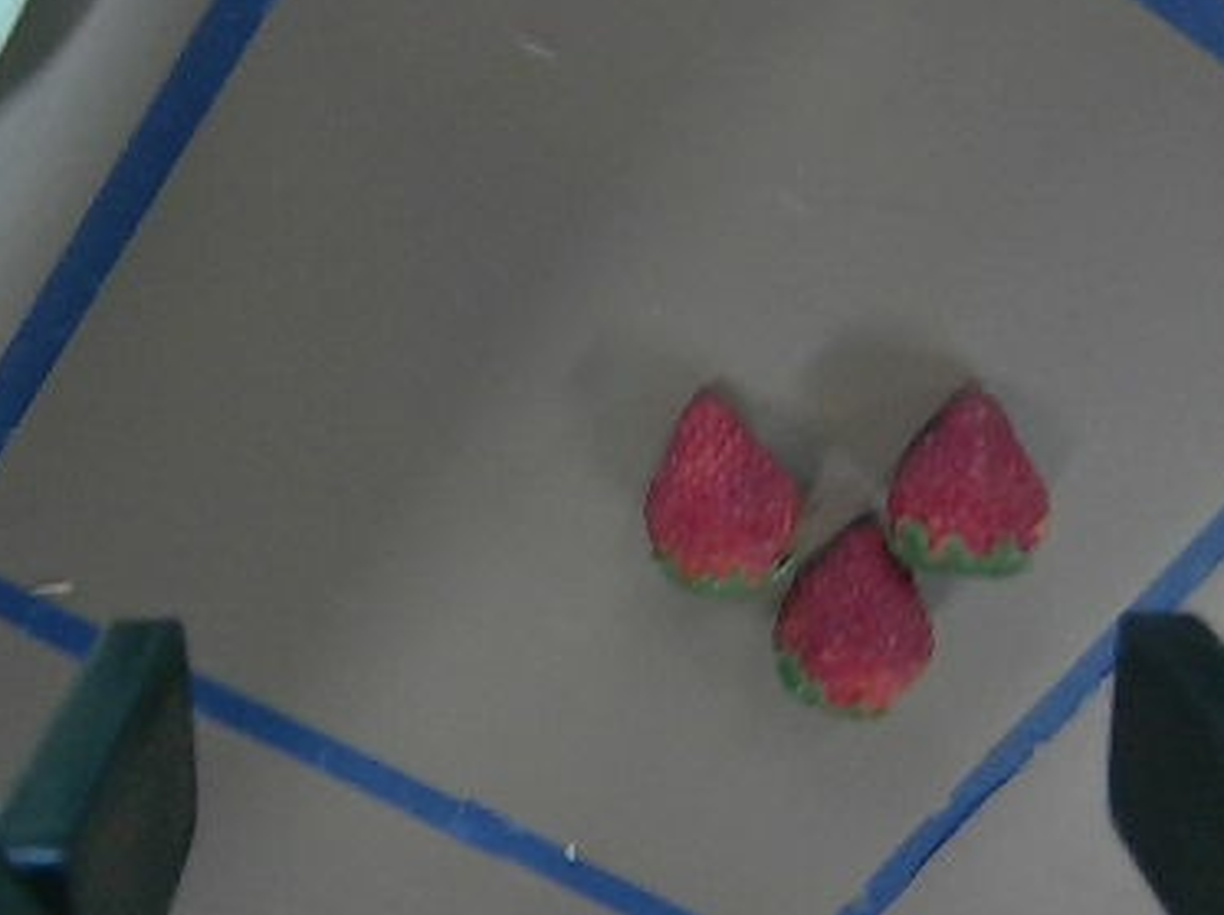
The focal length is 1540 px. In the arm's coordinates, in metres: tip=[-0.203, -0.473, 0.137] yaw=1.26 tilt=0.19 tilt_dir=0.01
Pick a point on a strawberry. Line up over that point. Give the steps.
Strawberry: at (963, 493)
Where the gripper would land: (561, 187)
Error right in the image ≈ 0.077 m
Error up in the image ≈ -0.058 m
Image right, in the arm's axes = (cos(yaw), sin(yaw)) = (cos(1.26), sin(1.26)) = (0.306, 0.952)
Image up, in the arm's axes = (-sin(yaw), cos(yaw)) = (-0.952, 0.306)
Move = error right × image right + error up × image up = 0.077 × (0.306, 0.952) + (-0.058) × (-0.952, 0.306) = (0.079, 0.056) m
New position = tip + move = (-0.203, -0.473) + (0.079, 0.056) = (-0.124, -0.417) m
Distance to move = √(0.079² + 0.056²) = 0.097 m
Lined up already (within 0.02 m)? 0.097 ≥ 0.02, so no
